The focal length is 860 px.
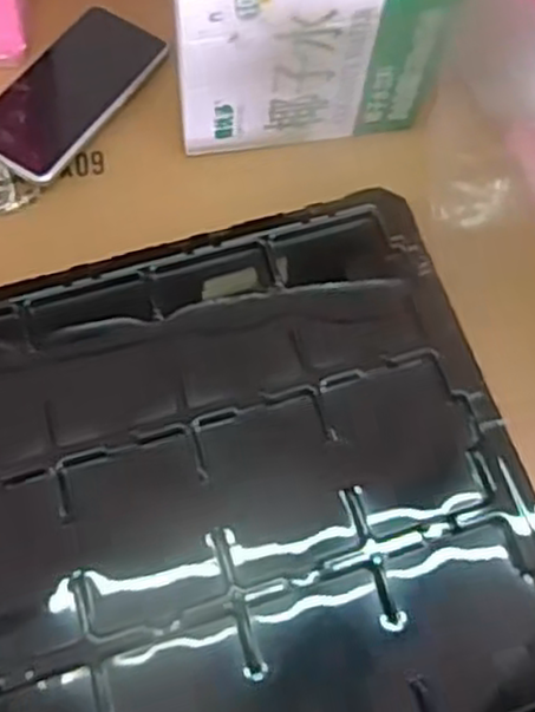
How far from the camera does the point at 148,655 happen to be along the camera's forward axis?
51.2 centimetres

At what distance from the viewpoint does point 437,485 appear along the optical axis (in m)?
0.54

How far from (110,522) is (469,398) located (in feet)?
0.76

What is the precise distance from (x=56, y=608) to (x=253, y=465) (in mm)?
135

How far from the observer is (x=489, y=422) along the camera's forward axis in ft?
1.81

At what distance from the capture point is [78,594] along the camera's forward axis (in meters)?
0.52

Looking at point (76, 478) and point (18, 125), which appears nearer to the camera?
point (76, 478)

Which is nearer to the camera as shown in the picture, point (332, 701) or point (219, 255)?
point (332, 701)

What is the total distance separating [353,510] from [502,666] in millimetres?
113

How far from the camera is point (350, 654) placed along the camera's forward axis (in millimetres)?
517

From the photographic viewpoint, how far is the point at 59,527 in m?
0.53

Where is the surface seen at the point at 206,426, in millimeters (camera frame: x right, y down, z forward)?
(-38, 41, 545)

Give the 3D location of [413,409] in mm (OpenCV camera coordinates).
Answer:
(91, 31, 556)

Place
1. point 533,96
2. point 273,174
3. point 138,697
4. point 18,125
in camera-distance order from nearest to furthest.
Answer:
point 138,697 → point 533,96 → point 273,174 → point 18,125

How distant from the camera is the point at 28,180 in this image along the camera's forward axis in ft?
1.98

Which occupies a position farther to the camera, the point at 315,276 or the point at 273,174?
the point at 273,174

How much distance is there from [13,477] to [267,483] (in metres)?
0.15

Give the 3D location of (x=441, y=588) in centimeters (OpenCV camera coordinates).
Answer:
(9.9, 13.0, 52.9)

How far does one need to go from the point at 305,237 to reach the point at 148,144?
0.508 ft

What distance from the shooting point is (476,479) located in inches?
21.36

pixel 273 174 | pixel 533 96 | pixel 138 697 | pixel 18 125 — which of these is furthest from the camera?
pixel 18 125

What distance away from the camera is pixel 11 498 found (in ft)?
1.74

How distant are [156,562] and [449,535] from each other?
172 millimetres
